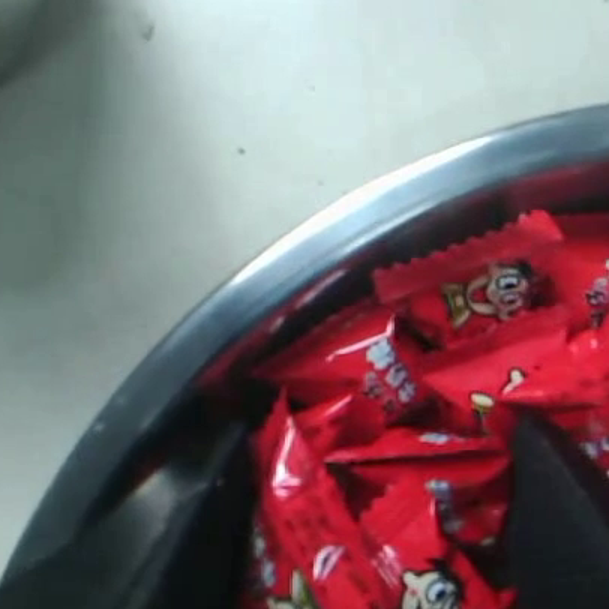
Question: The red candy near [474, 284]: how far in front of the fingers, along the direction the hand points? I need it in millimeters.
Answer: 8 millimeters

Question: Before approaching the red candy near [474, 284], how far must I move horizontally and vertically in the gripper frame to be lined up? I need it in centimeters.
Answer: right: 1.5 centimeters, then up: 2.9 centimeters

